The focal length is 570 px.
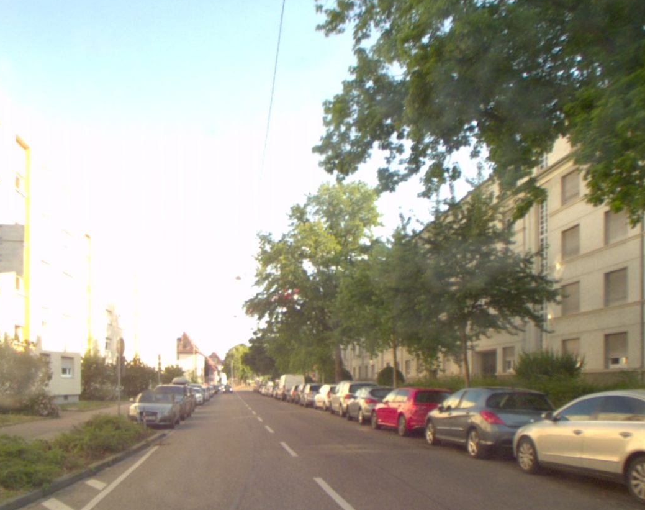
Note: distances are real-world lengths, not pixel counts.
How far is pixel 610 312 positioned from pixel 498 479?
22.8 metres

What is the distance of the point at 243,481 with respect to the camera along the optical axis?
9066mm

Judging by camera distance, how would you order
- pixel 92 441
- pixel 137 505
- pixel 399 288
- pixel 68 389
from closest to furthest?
pixel 137 505 < pixel 92 441 < pixel 399 288 < pixel 68 389

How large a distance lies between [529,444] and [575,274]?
2565 centimetres

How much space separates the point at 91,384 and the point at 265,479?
36.1 metres

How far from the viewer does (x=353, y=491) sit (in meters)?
8.34

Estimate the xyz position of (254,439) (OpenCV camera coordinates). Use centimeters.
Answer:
(-217, 566, 1680)

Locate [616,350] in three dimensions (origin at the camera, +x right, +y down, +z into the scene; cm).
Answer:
(1370, 481, 2966)

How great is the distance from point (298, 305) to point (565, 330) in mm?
23943

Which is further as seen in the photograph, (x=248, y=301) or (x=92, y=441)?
(x=248, y=301)

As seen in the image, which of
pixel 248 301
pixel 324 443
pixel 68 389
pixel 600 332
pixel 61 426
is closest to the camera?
pixel 324 443

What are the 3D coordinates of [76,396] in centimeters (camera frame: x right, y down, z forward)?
(-1690, 928, 3539)

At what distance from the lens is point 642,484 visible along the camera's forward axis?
7.29 metres

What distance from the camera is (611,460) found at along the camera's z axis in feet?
25.7

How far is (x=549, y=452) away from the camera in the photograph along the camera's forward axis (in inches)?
359

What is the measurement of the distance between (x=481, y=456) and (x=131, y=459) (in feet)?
24.7

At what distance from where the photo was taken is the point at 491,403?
11791 millimetres

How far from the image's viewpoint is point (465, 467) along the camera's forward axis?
11.4 meters

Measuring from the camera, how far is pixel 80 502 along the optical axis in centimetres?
732

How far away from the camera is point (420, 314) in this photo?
2633 centimetres

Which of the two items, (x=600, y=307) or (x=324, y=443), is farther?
(x=600, y=307)

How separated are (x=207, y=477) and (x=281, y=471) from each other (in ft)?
5.27

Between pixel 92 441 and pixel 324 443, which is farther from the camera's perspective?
pixel 324 443
